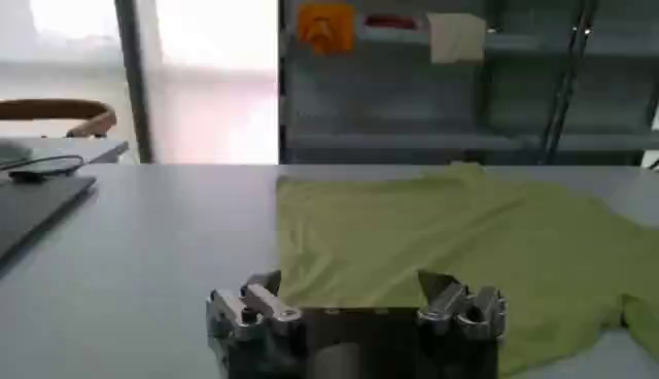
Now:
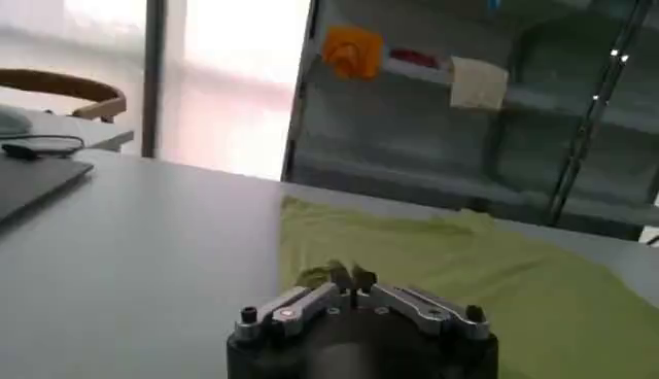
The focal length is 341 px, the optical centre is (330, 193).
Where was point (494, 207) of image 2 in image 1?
[489, 156]
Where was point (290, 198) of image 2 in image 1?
[285, 178]
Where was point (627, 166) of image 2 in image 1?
[621, 94]
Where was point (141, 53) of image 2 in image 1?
[121, 63]
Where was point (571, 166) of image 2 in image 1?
[560, 103]
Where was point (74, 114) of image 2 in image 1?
[68, 135]
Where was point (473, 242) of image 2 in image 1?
[463, 192]
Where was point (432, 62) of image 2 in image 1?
[411, 23]
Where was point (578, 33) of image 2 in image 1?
out of view
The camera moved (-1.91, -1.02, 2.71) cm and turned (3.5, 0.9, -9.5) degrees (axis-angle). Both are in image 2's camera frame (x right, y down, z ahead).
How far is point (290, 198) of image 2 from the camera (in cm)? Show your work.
Same point in image 1: (285, 178)
Lens distortion: small
Corrected for the turn = (285, 178) rotated by (-3.5, -0.9, 9.5) degrees = (281, 191)
Shift in x = 281 - 290 = -9 px, too small to triangulate
Estimated depth: about 53.9 cm
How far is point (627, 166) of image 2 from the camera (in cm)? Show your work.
Same point in image 1: (621, 94)
Lens distortion: small
Corrected for the turn = (621, 94) rotated by (-3.5, -0.9, 9.5) degrees = (619, 165)
Shift in x = 619 - 627 = -8 px, too small to triangulate
Estimated depth: about 167.8 cm
